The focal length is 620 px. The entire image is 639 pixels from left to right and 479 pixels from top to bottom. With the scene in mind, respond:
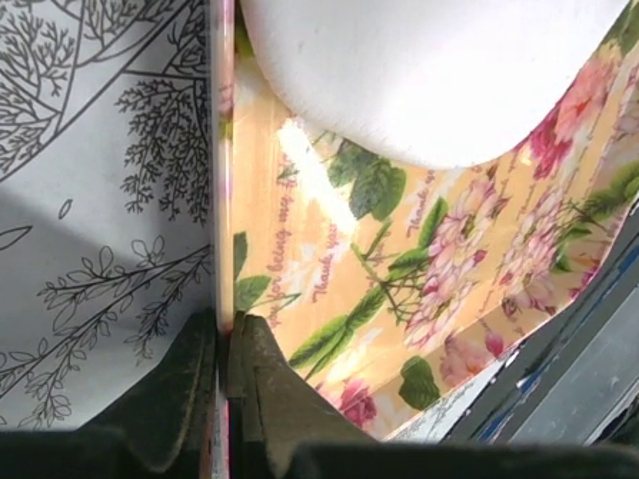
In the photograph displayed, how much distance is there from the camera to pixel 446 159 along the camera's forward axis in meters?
0.14

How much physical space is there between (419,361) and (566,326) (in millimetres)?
188

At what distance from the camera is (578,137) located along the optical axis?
0.787ft

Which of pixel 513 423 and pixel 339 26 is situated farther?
pixel 513 423

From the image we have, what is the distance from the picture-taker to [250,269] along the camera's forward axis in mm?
143

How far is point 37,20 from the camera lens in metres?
0.09

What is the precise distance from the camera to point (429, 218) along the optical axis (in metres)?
0.19

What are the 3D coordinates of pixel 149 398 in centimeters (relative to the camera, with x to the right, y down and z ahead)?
(-2.5, 2.3, 8.7)

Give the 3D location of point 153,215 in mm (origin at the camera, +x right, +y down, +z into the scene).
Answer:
(-33, -5, 120)

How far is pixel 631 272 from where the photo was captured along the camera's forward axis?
0.43 meters

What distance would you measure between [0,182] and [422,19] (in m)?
0.08

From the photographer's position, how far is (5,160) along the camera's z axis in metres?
0.09

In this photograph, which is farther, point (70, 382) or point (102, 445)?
point (70, 382)

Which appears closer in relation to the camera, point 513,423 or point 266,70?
point 266,70

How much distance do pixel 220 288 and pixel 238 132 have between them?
1.24 inches

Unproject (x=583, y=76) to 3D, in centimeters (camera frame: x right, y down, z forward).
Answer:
(8.6, -5.3, 21.5)

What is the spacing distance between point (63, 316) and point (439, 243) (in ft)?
0.41

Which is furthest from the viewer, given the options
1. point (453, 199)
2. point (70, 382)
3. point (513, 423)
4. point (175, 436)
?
point (513, 423)

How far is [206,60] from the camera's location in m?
0.11

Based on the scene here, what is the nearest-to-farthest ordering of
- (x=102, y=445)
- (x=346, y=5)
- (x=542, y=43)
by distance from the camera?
1. (x=102, y=445)
2. (x=346, y=5)
3. (x=542, y=43)

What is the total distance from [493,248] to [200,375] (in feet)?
0.54

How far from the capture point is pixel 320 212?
15.0cm

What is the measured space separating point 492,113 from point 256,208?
58 mm
